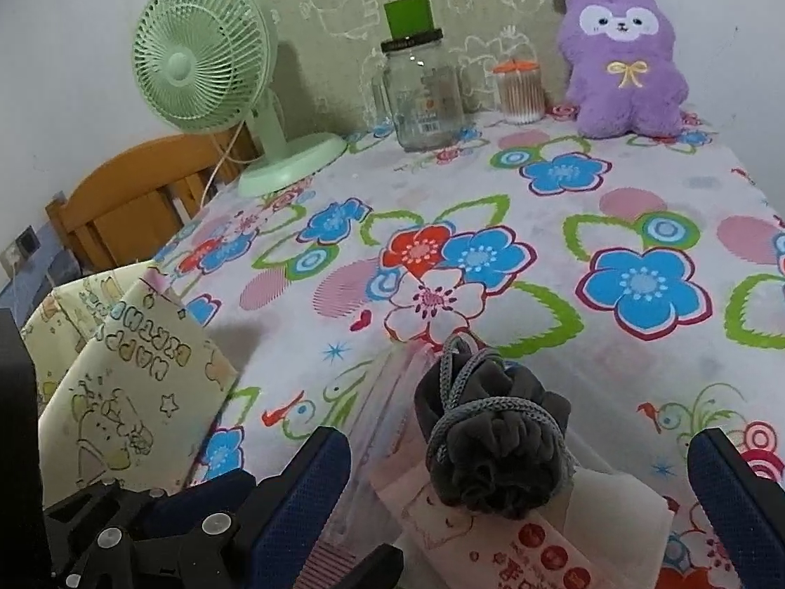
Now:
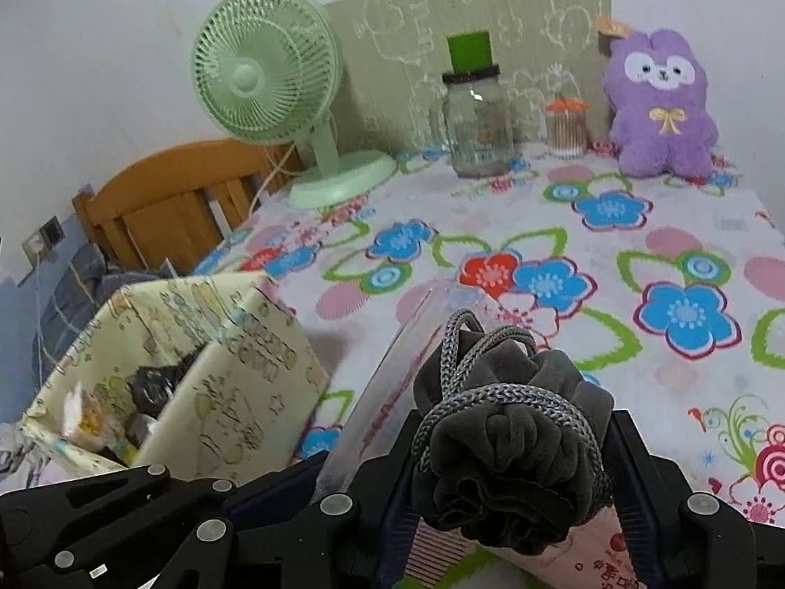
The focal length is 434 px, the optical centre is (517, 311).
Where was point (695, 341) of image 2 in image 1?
[652, 316]
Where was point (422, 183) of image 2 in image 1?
[367, 161]
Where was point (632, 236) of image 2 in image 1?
[584, 199]
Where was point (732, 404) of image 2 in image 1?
[698, 396]
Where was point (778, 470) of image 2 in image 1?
hidden
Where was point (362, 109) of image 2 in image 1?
[312, 91]
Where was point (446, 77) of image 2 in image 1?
[384, 46]
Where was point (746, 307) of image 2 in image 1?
[718, 274]
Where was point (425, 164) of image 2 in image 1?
[374, 142]
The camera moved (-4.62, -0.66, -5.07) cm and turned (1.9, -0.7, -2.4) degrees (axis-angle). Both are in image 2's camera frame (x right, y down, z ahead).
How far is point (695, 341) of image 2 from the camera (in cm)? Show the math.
Match in image 1: (652, 316)
Lens distortion: too large to triangulate
Estimated depth ≈ 28.4 cm
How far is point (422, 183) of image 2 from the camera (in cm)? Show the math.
Match in image 1: (367, 161)
Lens distortion: too large to triangulate
Estimated depth ≈ 55.6 cm
